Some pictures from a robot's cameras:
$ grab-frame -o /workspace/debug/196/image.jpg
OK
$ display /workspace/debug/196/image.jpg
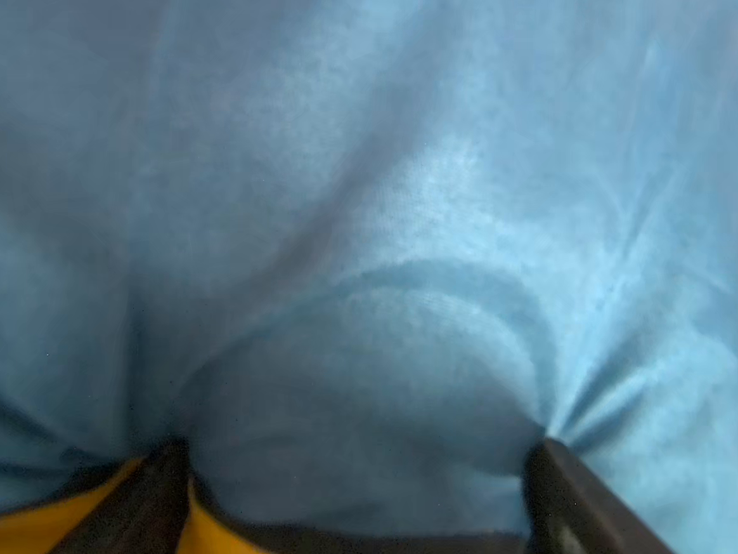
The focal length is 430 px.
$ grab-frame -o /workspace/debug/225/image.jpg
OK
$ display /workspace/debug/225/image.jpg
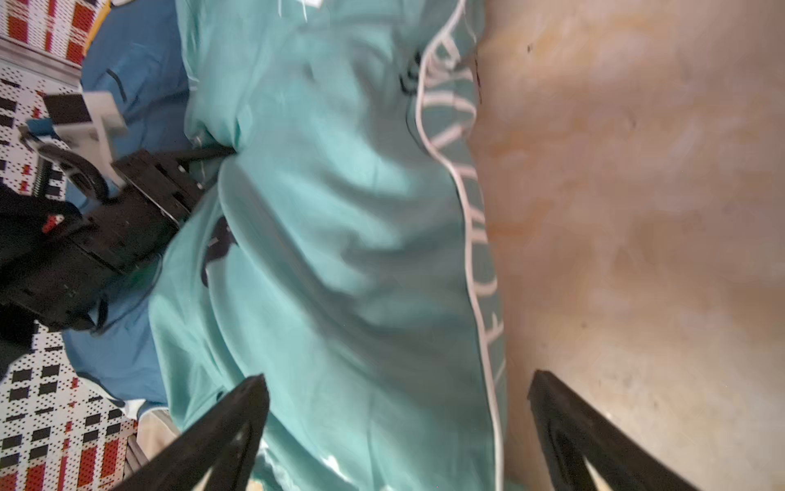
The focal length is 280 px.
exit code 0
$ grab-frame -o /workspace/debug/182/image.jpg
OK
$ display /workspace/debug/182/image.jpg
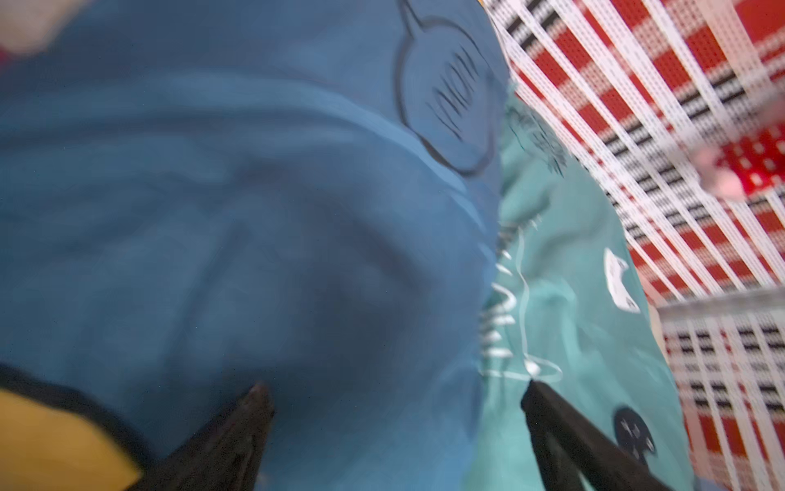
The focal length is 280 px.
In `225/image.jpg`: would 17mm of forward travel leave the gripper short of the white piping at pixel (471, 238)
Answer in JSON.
{"estimate": true}
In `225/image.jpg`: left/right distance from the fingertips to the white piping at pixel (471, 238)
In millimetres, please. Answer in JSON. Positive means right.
{"right_mm": 32}
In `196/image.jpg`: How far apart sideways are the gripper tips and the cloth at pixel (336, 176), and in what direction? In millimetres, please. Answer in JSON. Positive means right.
{"right_mm": -3}
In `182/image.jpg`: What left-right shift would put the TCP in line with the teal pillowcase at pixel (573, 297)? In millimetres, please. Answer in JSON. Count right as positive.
{"right_mm": 193}
